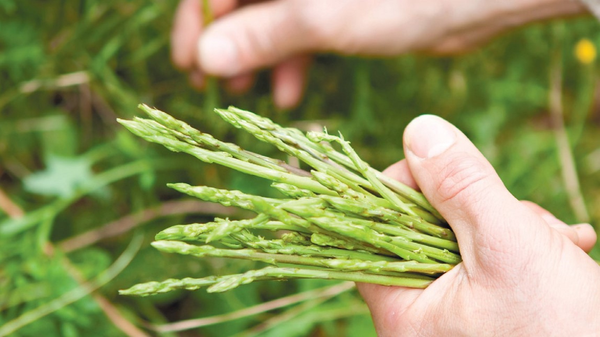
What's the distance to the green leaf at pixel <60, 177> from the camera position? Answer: 0.417 m
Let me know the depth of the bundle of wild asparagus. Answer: 0.264 m
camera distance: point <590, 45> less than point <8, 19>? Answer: No
